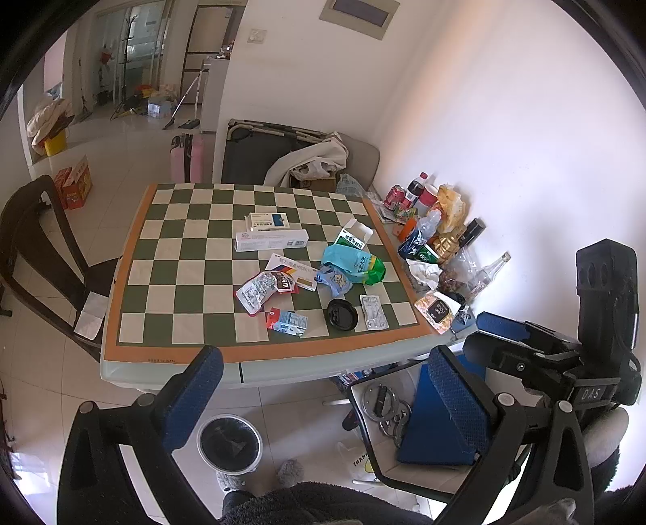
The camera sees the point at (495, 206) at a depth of 73.5 cm.
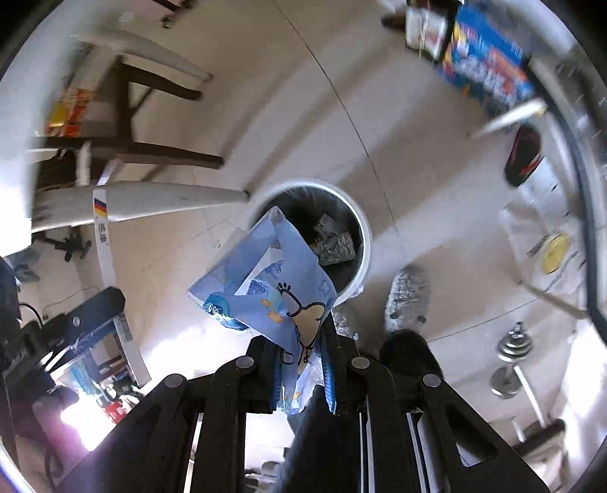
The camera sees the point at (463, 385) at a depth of 59.2 cm.
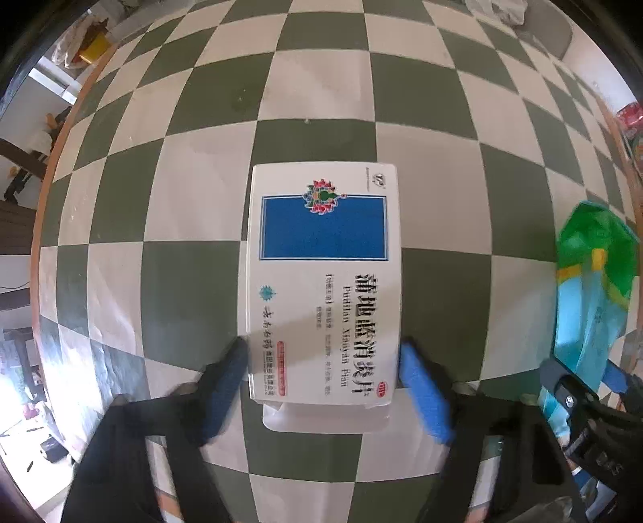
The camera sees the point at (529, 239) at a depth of 14.1 cm.
